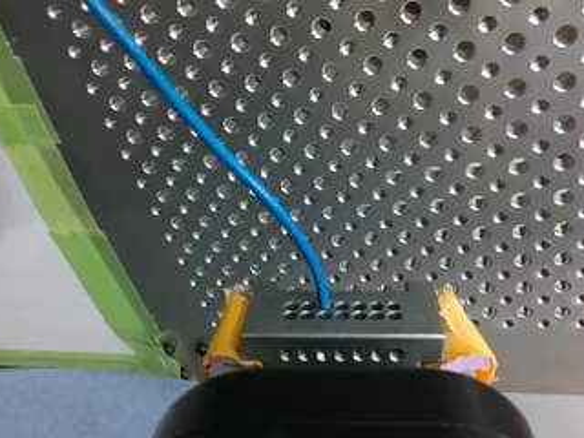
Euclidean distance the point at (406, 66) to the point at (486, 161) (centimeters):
6
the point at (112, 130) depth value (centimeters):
32
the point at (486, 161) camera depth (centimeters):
26
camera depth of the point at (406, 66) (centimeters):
25
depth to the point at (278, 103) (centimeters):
28
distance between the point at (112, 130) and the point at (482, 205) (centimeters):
21
